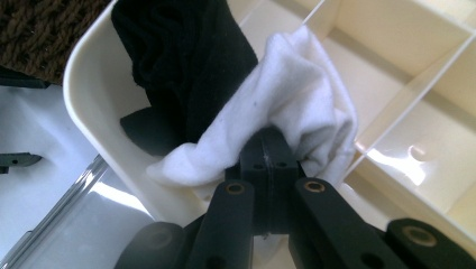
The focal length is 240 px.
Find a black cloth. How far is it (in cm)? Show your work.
Location: (189, 48)
Edges: (137, 82), (238, 26)
Apparent size = √((238 - 137)² + (82 - 26)²) = 115 px
Physical size ≈ 4.6 cm
Distance = focal length × physical size / apparent size = 240 × 4.6 / 115 = 9.6 cm
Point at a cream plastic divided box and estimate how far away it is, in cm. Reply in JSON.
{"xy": [399, 43], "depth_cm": 12.5}
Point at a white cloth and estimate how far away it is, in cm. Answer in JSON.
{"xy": [311, 99], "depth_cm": 8.7}
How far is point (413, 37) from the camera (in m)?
0.115
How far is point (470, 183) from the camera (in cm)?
12.7
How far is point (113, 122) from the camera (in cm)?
11.2
